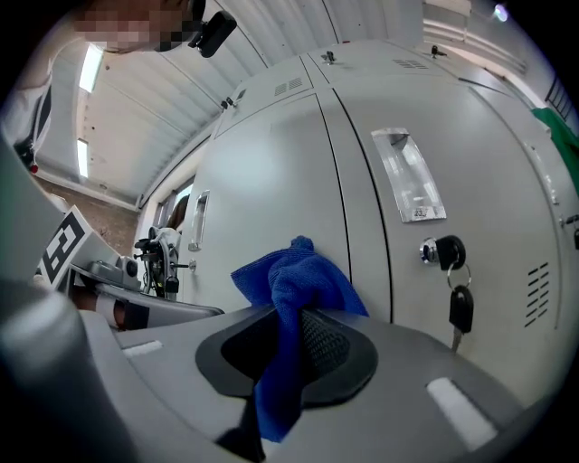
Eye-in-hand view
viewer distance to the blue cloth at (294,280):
98 mm
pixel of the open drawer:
Not in frame
